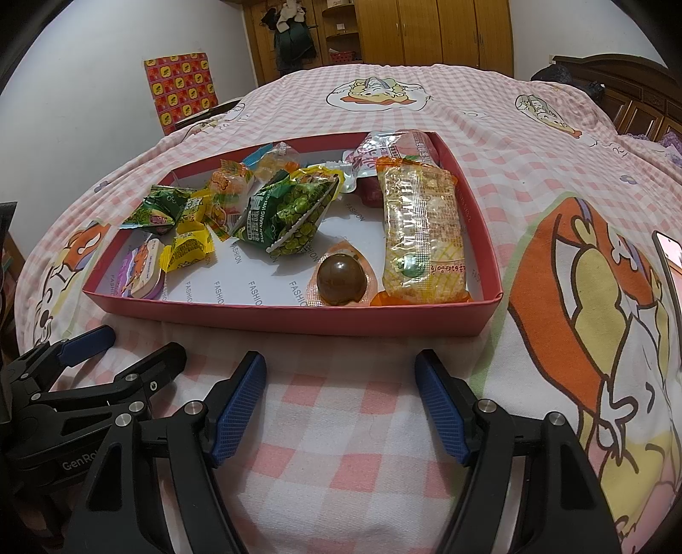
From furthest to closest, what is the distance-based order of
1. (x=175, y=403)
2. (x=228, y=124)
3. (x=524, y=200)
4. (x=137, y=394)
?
(x=228, y=124)
(x=524, y=200)
(x=175, y=403)
(x=137, y=394)

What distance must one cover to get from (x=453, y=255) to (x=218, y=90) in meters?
3.02

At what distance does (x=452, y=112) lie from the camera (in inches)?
13.64

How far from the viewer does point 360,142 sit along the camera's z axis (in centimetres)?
20.0

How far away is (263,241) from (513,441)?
15.8 cm

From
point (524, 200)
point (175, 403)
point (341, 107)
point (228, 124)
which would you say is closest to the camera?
point (175, 403)

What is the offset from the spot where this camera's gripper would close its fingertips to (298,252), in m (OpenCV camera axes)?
(-0.028, -0.057, 0.028)

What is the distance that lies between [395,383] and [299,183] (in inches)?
4.84

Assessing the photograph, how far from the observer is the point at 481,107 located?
466 millimetres

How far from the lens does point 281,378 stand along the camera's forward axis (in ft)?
0.36

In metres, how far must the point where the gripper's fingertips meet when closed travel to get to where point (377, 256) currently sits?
0.06

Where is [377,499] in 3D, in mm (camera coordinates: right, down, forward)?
(13, 77, 72)

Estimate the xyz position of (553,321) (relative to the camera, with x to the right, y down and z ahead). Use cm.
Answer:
(10.9, 1.7, 10.1)

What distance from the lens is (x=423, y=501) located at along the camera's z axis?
68 millimetres

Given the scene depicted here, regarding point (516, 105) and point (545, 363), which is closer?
point (545, 363)

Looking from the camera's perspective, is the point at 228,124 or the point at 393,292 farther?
the point at 228,124

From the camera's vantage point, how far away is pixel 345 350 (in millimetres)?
115

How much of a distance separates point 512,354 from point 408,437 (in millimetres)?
59

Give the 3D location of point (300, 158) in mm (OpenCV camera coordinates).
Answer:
(-37, -117, 216)

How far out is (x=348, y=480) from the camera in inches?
3.07

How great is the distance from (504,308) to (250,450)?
5.23 inches

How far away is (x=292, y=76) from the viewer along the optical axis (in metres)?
0.72

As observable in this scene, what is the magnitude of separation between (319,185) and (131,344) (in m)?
0.16

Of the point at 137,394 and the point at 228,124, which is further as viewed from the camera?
the point at 228,124

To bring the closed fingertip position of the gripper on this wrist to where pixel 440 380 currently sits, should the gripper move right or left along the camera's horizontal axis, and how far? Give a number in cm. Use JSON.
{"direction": "right", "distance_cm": 3.5}

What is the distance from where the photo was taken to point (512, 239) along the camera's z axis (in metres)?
0.14

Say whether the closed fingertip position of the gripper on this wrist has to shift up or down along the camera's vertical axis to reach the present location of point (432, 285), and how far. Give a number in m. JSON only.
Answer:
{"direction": "up", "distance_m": 0.037}
